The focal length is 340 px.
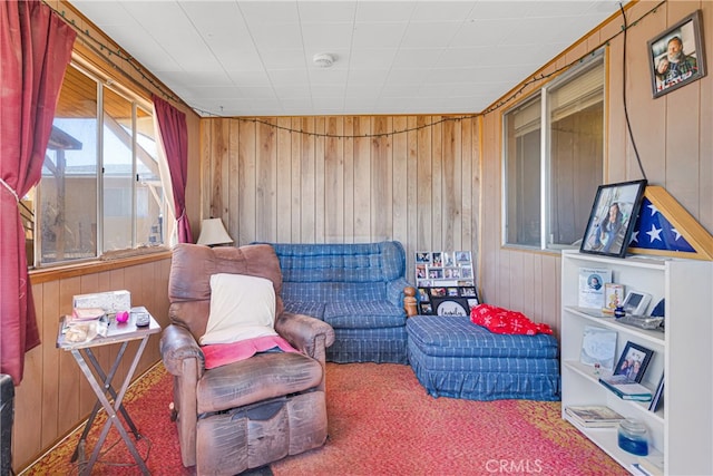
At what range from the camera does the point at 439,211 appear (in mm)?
3773

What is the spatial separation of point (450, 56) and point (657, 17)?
1.14m

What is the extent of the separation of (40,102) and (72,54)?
20.9 inches

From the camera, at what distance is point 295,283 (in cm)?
342

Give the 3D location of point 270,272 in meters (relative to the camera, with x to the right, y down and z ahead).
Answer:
(-0.62, 0.25, 2.43)

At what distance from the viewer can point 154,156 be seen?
2.93m

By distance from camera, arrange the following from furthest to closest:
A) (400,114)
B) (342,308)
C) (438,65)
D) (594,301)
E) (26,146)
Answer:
(400,114) → (342,308) → (438,65) → (594,301) → (26,146)

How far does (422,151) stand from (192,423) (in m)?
3.24

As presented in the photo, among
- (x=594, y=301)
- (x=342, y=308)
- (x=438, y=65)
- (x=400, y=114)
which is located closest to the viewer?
(x=594, y=301)

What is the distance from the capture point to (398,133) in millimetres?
3777

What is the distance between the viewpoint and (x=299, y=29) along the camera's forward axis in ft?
6.88

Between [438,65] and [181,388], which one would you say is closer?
[181,388]

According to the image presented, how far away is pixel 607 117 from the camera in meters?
2.05

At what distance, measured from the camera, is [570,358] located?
6.77 feet

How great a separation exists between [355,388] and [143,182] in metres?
2.35

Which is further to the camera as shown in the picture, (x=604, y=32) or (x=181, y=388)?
(x=604, y=32)

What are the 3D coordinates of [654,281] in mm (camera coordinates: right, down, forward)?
(1503, 219, 1702)

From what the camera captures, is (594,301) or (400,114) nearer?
(594,301)

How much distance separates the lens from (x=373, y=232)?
12.3 ft

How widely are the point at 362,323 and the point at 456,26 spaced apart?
2.26 meters

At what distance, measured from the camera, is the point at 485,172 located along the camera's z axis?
3686 mm

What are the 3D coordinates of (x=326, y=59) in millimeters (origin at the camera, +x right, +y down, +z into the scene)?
(-213, -1284, 2430)

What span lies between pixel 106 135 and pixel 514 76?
3121 millimetres
